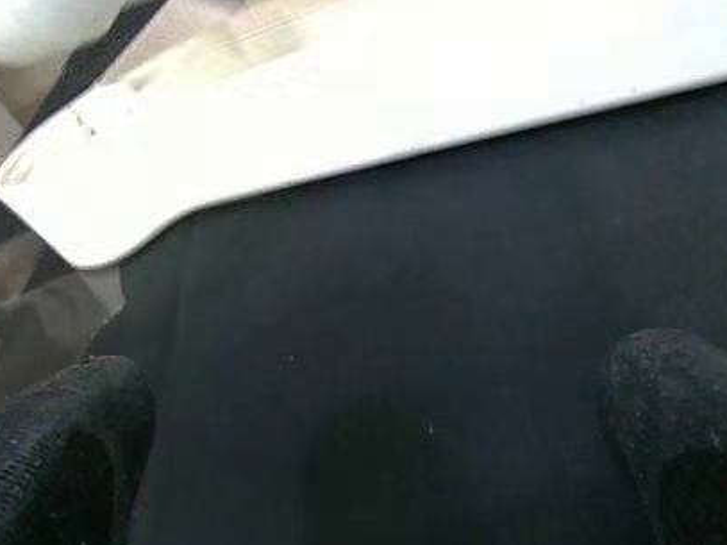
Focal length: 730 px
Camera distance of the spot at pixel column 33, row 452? From the viewpoint of this photo, the spot at pixel column 33, row 452 is 0.07 m away.
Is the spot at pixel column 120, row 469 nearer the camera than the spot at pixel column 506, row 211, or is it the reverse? Comparing the spot at pixel column 120, row 469 and the spot at pixel column 506, row 211, the smaller distance from the camera belongs to the spot at pixel column 120, row 469.
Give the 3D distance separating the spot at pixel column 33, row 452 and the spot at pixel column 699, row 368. A straight line from the spot at pixel column 33, row 452 to the spot at pixel column 699, row 368 would be 0.07 m long.
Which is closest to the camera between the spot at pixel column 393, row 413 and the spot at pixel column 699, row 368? Of the spot at pixel column 393, row 413 and the spot at pixel column 699, row 368, the lower depth value goes to the spot at pixel column 699, row 368.
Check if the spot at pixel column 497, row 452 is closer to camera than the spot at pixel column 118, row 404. no
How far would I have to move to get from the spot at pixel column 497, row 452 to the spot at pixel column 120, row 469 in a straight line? A string stretched from the spot at pixel column 497, row 452 to the spot at pixel column 120, row 469 would measure 0.07 m.
